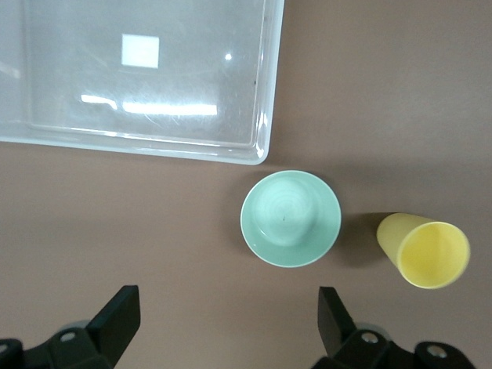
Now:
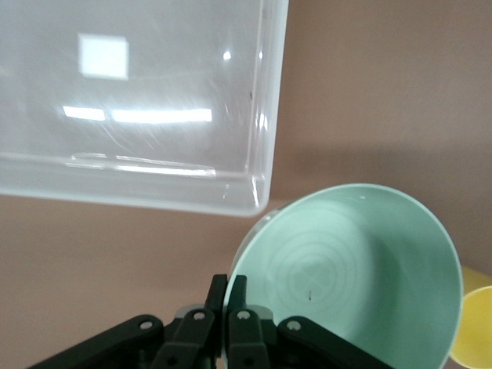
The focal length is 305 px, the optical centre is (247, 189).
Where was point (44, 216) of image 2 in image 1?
[89, 177]
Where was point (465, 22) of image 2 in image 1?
[418, 28]
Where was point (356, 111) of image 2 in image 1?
[335, 95]
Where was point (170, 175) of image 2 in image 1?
[190, 145]
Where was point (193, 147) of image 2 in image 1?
[209, 123]
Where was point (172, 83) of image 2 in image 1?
[194, 72]
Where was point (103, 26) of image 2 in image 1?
[141, 28]
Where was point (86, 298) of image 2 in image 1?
[121, 244]
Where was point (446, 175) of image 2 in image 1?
[406, 146]
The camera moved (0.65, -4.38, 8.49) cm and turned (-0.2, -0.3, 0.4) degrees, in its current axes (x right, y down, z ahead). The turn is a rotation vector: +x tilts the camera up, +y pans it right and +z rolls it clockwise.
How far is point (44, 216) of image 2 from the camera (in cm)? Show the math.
Same point in image 1: (89, 177)
Lens distortion: small
Without the rotation = (89, 177) rotated by (0.2, 0.3, -0.4) degrees = (91, 177)
Parallax in x = 91 − 44 = 47 px
Pixels from centre = 91 − 247 = -156 px
Depth = (focal length × move right − pixels from centre × move ahead) / parallax = (305 × 0.65 − (-156) × 8.49) / 47 = (198.25 − (-1324.44)) / 47 = 1522.69 / 47 = 32.4 cm
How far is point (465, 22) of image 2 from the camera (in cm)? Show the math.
Same point in image 1: (418, 28)
Lens distortion: small
Without the rotation = (418, 28) rotated by (0.2, 0.3, -0.4) degrees = (419, 25)
Parallax in x = 419 − 465 = -46 px
Pixels from centre = 419 − 247 = 172 px
Depth = (focal length × move right − pixels from centre × move ahead) / parallax = (305 × 0.65 − 172 × 8.49) / (-46) = (198.25 − 1460.28) / (-46) = -1262.03 / (-46) = 27.4 cm
